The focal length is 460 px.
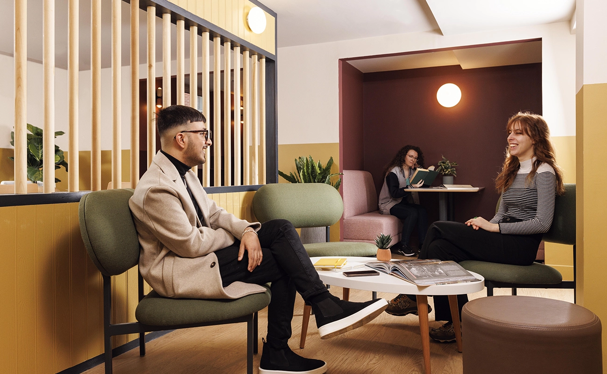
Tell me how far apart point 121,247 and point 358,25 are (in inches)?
145

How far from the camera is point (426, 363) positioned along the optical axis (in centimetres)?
209

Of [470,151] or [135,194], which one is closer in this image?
[135,194]

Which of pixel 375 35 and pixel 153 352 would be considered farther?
pixel 375 35

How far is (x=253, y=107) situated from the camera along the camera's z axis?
13.3 feet

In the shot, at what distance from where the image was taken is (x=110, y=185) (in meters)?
2.58

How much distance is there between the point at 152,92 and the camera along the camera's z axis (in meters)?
2.79

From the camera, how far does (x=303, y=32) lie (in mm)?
4930

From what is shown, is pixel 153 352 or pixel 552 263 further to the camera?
pixel 552 263

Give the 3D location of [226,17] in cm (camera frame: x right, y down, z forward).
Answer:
(-59, -130, 353)

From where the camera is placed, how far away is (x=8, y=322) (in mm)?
1895

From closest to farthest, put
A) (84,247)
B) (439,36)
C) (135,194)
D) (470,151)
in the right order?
(135,194) < (84,247) < (439,36) < (470,151)

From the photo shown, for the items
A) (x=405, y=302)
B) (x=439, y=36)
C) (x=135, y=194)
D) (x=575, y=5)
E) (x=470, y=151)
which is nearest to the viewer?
(x=135, y=194)

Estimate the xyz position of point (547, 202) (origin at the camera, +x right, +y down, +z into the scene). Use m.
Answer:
(1.30, 0.08, 2.46)

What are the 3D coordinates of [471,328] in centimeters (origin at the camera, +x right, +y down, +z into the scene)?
(59, 50, 162)

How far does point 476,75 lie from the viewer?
5910 mm

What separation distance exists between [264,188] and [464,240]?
1.48 metres

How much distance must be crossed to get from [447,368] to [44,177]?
2106 mm

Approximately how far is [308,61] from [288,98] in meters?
0.49

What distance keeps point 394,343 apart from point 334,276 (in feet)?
2.26

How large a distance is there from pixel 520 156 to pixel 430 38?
103 inches

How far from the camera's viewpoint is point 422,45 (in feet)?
16.2

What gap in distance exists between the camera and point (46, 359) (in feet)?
6.78
